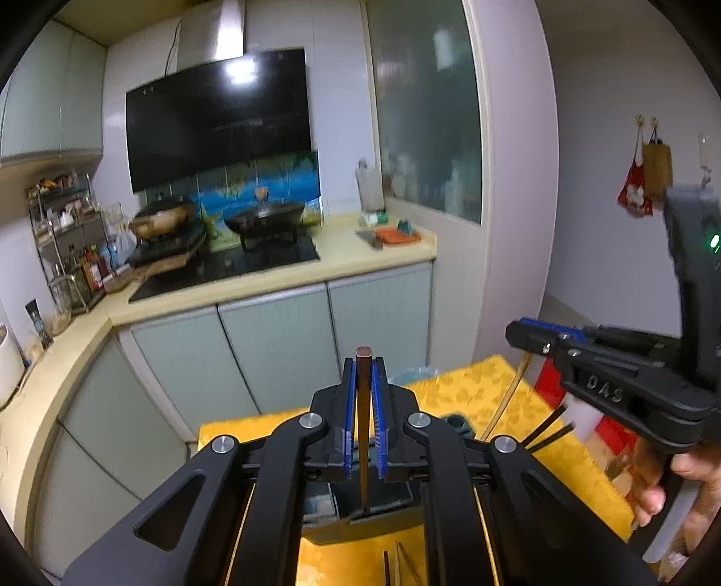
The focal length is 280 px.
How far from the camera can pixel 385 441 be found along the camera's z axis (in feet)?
0.232

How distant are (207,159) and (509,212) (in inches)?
44.84

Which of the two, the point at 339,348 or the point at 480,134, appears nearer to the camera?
the point at 480,134

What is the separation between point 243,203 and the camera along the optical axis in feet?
3.892

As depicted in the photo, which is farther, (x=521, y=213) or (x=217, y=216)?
(x=217, y=216)

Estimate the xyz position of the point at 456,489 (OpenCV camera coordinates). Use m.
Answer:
(0.022, 0.042, 0.049)

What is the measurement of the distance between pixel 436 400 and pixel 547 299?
202.9 centimetres

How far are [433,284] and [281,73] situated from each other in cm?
109.7

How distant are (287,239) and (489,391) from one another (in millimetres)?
928

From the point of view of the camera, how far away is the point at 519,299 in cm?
80.2

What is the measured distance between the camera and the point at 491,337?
0.834 m

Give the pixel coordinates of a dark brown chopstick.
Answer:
(363, 451)

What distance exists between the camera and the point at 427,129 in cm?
80.1

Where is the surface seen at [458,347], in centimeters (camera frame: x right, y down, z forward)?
(34.7, 16.7, 92.6)

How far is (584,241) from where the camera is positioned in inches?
58.16

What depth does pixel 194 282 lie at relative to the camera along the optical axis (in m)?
0.833

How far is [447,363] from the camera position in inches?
39.84

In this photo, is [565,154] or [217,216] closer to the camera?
[217,216]
